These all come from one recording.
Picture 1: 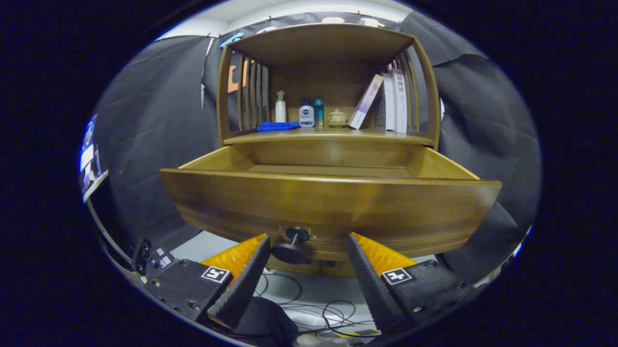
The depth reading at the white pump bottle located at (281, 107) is 56.9 cm.
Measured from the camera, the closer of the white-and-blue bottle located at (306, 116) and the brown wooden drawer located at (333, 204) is the brown wooden drawer.
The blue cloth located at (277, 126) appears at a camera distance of 50.4 cm.
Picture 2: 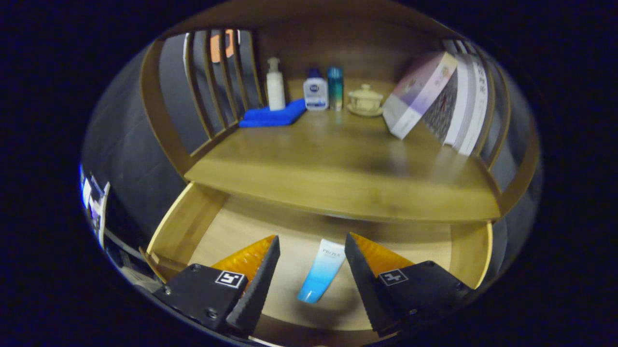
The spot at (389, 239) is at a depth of 20.7 cm.
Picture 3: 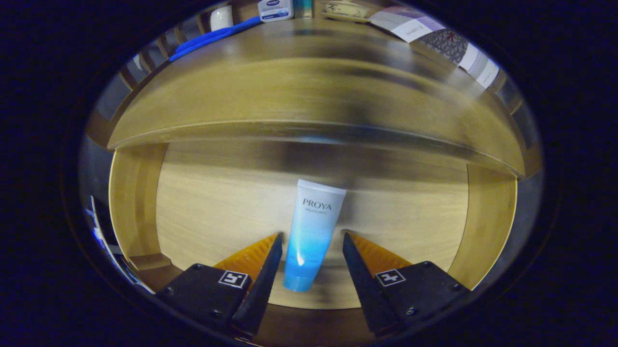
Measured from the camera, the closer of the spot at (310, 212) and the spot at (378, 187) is the spot at (310, 212).
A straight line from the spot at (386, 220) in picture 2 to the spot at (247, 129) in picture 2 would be 32.1 cm long.
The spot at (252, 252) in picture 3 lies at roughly 10.1 cm from the camera.
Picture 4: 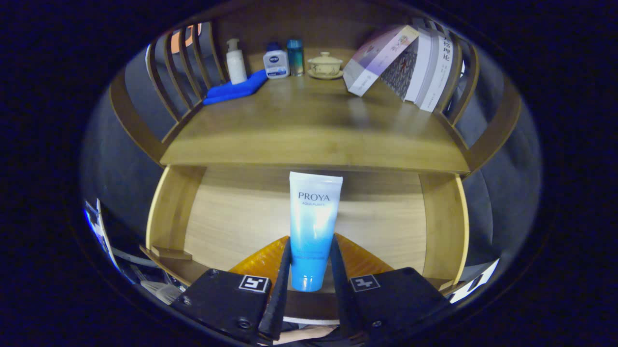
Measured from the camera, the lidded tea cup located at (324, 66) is 24.2 cm away.
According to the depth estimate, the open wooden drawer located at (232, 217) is 24.0 cm from the camera.
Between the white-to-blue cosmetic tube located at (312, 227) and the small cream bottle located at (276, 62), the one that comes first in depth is the white-to-blue cosmetic tube.
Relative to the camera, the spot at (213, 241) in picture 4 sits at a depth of 21.1 cm.
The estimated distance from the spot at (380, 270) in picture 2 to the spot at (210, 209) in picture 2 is 29.8 cm.
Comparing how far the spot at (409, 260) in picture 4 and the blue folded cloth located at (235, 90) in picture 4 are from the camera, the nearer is the spot at (409, 260) in picture 4.
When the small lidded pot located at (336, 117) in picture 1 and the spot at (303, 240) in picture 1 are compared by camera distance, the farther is the small lidded pot located at (336, 117) in picture 1.
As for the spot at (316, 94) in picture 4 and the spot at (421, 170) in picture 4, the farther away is the spot at (316, 94) in picture 4.
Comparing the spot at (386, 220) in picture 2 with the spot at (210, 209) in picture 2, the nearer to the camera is the spot at (386, 220) in picture 2.
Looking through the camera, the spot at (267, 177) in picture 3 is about 15.4 cm away.
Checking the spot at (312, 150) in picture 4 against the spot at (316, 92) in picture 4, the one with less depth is the spot at (312, 150) in picture 4.
